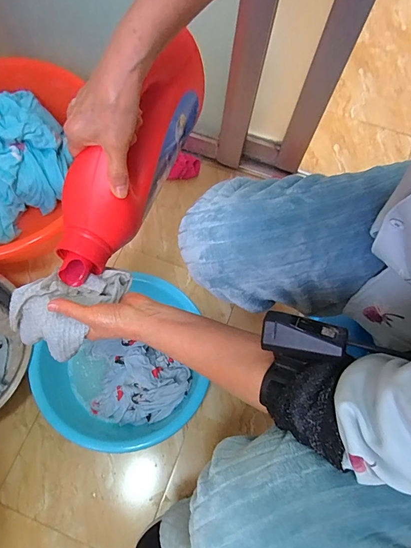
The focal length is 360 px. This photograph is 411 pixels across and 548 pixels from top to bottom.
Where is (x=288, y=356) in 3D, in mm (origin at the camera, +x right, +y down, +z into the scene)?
(73, 75, 325)

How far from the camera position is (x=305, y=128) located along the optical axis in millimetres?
856

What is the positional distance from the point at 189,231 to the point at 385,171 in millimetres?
232

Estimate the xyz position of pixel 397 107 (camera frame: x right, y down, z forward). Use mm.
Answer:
(545, -469, 1143)

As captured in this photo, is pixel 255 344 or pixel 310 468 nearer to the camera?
pixel 310 468

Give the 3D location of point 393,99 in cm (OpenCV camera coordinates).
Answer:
(53.8, -49.6, 115.7)

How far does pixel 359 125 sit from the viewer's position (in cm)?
110.4

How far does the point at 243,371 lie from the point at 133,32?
1.010 ft

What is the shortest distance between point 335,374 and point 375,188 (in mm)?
211

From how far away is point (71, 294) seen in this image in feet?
1.428

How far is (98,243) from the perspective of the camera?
0.425 metres

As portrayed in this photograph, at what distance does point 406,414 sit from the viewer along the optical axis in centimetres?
22.6

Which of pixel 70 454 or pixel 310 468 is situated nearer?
pixel 310 468

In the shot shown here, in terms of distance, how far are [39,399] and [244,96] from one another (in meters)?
0.747

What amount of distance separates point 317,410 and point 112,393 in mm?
533

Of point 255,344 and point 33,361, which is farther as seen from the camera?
point 33,361

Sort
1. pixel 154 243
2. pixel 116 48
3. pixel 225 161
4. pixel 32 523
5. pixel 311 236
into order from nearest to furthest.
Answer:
pixel 116 48
pixel 311 236
pixel 32 523
pixel 154 243
pixel 225 161

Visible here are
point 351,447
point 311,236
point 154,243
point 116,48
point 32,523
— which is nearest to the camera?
point 351,447

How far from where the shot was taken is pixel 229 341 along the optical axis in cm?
36.3

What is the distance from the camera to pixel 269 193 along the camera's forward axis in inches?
14.42

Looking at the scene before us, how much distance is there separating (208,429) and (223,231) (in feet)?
1.716

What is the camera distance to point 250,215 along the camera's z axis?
1.156ft

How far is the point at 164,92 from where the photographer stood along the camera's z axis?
0.435 metres
